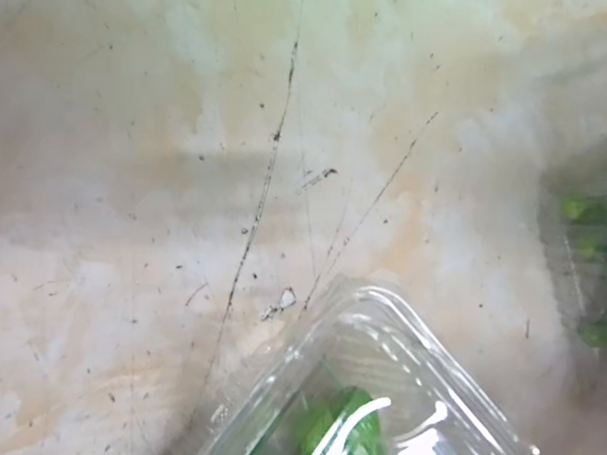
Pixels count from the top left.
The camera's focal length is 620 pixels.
If you measured straight from the point at (361, 431) to the point at (273, 439) with a ruler, what would you get? [centimetres]

A straight line from the point at (361, 431) to the point at (273, 439) would be 3.2 cm long.

From the camera's point of view, which is nearer: the point at (440, 157) or the point at (273, 439)?

For the point at (440, 157) versus the point at (273, 439), closer to the camera is the point at (273, 439).

What depth does the camera see the point at (353, 230) at? [centimetres]

In camera coordinates, the point at (353, 230) has a depth of 24.4 cm.

Give the depth of the point at (384, 406) relative to the camera. [centimetres]

The distance between the camera and the point at (384, 406) comes out to 25.1 cm.

Of the point at (366, 262) and the point at (90, 167), which sits deeper in the scene?

Of the point at (366, 262) and the point at (90, 167), the one farther from the camera is the point at (366, 262).

how far between the point at (353, 230) and the point at (440, 157)
[centimetres]

The distance separating the point at (353, 230) and the point at (440, 157) is roughly 5.1 cm.

Has the point at (361, 431) got more than 40 cm of space between it and the camera?

no

